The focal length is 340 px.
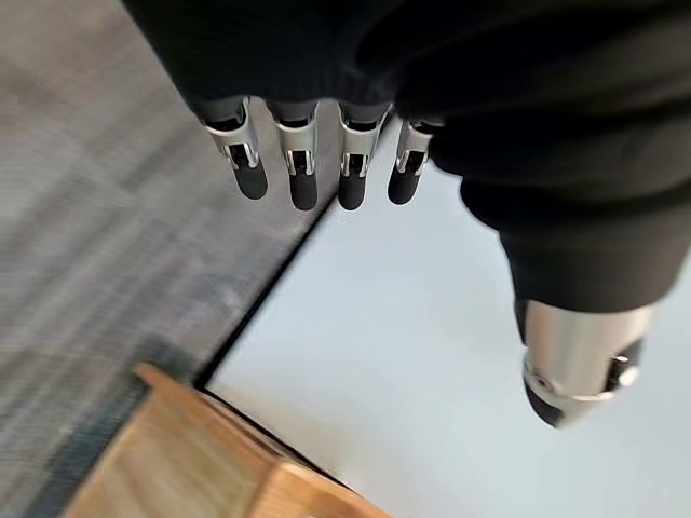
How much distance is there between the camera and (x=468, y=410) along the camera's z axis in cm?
65.3

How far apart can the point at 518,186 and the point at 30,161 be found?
30.76 inches

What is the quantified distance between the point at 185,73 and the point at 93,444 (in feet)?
2.733

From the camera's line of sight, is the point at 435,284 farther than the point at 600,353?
Yes

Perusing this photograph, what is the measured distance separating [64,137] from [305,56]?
75.5 centimetres

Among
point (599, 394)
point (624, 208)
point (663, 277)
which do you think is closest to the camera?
point (624, 208)

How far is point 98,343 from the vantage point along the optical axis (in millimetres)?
655

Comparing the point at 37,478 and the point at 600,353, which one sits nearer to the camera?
the point at 600,353

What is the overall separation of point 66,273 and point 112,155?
236 mm

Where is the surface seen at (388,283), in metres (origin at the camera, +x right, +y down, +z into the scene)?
(0.080, 0.011, 0.770)

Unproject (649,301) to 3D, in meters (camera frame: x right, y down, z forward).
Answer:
(0.098, 0.008, 0.112)

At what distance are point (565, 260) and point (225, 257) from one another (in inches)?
31.84

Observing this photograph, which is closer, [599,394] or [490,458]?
[599,394]

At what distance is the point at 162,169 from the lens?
2.326 ft

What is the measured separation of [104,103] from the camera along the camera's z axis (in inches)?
24.87

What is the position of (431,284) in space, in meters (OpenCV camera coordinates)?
(0.176, 0.013, 0.757)

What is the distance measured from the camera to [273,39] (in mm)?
65

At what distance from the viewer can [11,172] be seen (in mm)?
551

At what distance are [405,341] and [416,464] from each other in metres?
0.229

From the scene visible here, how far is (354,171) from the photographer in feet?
0.561

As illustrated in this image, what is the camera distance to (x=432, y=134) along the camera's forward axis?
8.1 centimetres

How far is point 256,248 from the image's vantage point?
2.861ft

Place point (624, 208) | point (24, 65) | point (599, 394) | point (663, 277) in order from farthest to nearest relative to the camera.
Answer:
point (24, 65) → point (599, 394) → point (663, 277) → point (624, 208)
